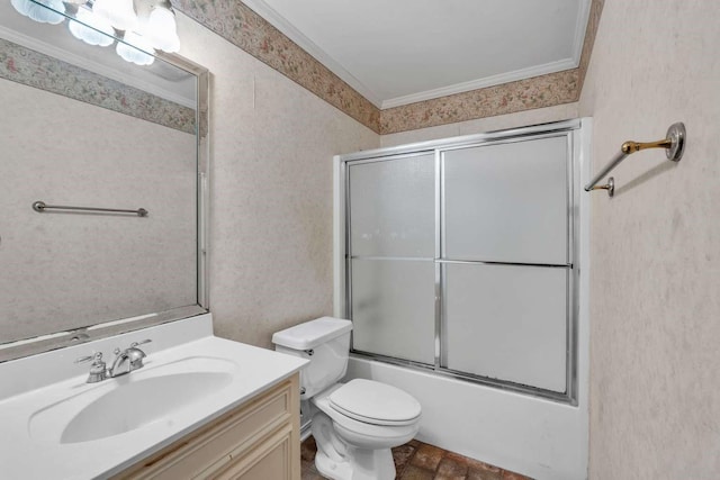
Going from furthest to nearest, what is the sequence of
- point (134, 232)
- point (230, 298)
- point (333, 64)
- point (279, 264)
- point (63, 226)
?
point (333, 64)
point (279, 264)
point (230, 298)
point (134, 232)
point (63, 226)

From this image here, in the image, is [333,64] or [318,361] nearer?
[318,361]

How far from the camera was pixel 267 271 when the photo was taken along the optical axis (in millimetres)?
1733

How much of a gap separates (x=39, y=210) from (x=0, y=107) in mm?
290

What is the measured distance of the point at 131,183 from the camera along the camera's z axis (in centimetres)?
118

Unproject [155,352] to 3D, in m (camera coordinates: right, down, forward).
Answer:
(-0.76, 0.42, 1.21)

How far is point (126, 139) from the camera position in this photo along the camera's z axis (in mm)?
1170

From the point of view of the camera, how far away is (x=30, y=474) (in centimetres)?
61

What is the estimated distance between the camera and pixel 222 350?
1259mm

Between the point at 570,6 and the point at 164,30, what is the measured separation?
6.24 feet

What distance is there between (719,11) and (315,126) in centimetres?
189

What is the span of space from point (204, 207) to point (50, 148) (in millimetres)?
511

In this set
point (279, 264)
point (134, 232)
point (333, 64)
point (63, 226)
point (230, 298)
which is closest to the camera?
point (63, 226)

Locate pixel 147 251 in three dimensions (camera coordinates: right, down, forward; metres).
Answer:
(-0.81, 0.04, 1.23)

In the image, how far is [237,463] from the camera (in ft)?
3.03

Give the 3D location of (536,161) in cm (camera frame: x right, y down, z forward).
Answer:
(92, -41, 170)

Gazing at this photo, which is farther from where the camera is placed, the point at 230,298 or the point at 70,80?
the point at 230,298

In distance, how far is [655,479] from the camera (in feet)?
2.15

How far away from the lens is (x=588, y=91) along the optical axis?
5.35 ft

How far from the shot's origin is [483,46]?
6.60 feet

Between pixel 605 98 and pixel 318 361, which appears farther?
pixel 318 361

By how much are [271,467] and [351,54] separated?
223cm

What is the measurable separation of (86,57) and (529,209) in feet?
6.44
